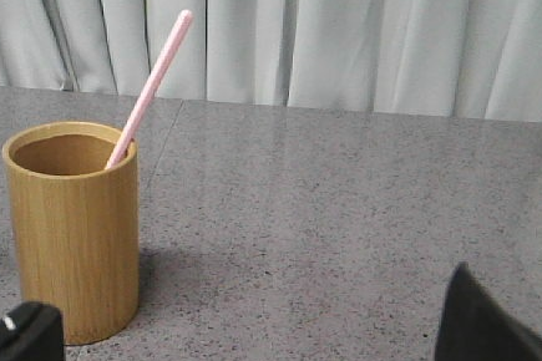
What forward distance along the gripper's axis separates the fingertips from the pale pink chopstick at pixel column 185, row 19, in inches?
11.2 inches

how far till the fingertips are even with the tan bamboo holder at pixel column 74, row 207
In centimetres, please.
23.8 centimetres

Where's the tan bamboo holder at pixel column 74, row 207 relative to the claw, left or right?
Left

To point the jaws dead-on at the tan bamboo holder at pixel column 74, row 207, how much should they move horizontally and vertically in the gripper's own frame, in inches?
Left: 4.0 inches, down: 3.0 inches

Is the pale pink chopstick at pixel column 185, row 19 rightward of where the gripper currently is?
No

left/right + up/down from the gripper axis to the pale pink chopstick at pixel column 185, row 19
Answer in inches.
Left: 1.4 inches, up: 1.1 inches

